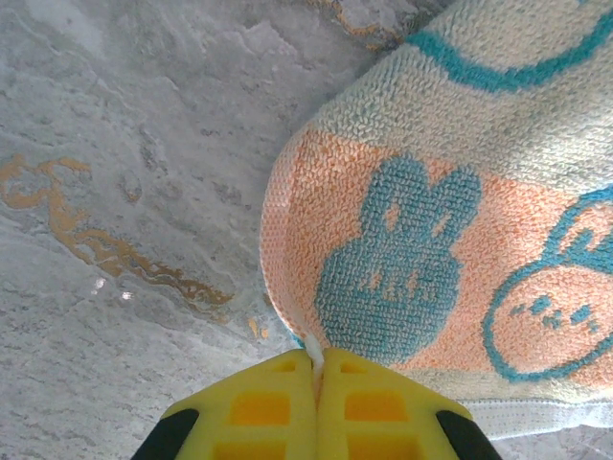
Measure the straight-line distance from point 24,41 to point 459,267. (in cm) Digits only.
12.0
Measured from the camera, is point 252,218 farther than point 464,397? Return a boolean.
False
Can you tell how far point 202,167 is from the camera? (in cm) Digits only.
9.4
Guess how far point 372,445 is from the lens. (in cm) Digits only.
5.9
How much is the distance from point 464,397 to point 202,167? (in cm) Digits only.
11.0
